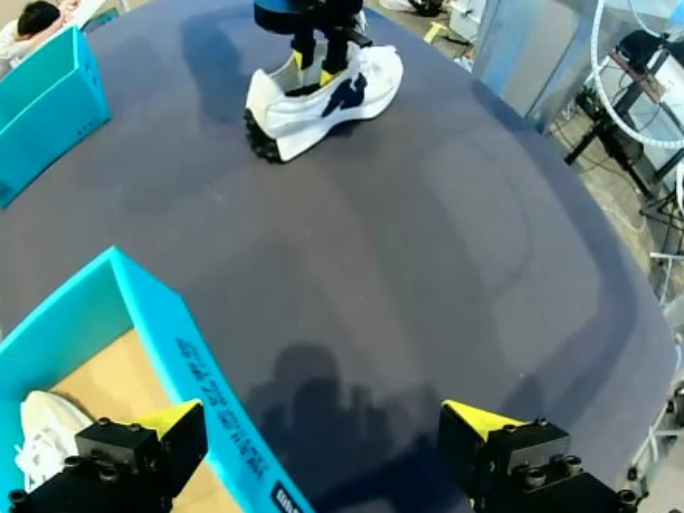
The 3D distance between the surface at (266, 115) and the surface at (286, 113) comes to 2.5 centimeters.
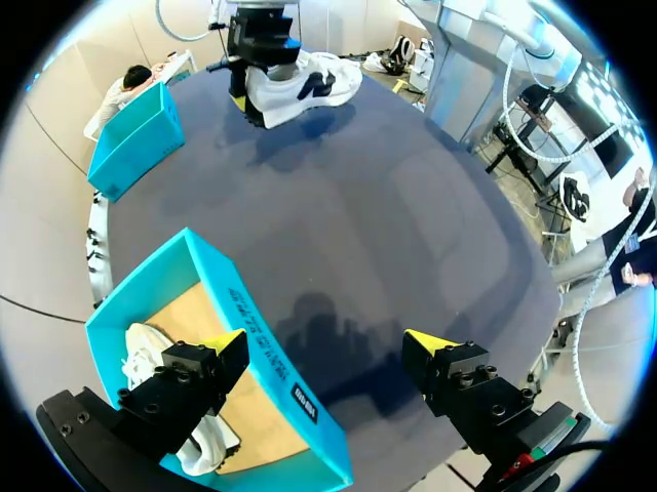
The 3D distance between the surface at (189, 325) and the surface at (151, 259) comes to 16.0 centimeters.
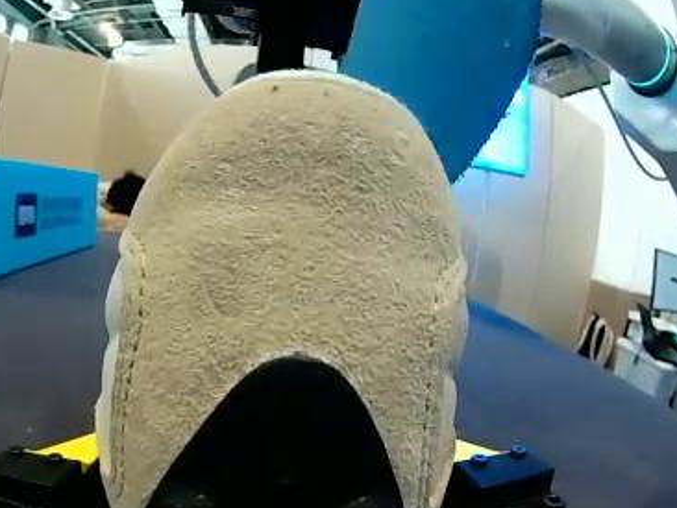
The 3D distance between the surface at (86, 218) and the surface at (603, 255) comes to 322.2 centimeters.
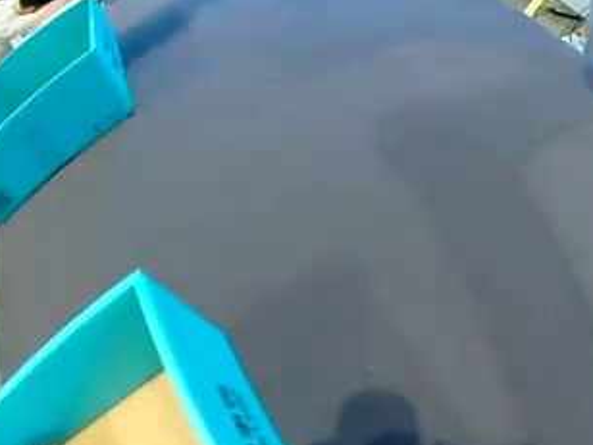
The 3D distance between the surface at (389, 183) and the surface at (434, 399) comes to 22.6 centimeters.
